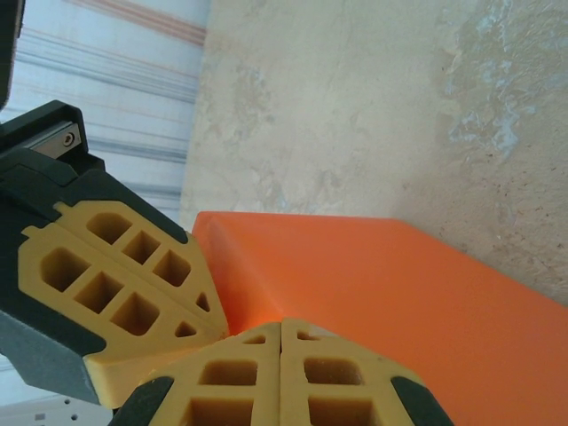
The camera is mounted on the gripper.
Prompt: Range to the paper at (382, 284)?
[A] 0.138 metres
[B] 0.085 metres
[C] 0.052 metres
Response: A

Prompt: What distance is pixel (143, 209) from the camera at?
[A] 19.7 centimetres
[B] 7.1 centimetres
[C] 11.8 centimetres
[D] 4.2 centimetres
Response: C

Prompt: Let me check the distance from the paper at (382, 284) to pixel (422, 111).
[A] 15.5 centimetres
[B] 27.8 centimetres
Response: A

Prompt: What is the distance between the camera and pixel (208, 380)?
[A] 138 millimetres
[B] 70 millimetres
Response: B

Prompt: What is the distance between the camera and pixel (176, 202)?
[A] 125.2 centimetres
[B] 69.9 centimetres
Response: B

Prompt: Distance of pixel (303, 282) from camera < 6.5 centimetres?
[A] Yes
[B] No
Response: B

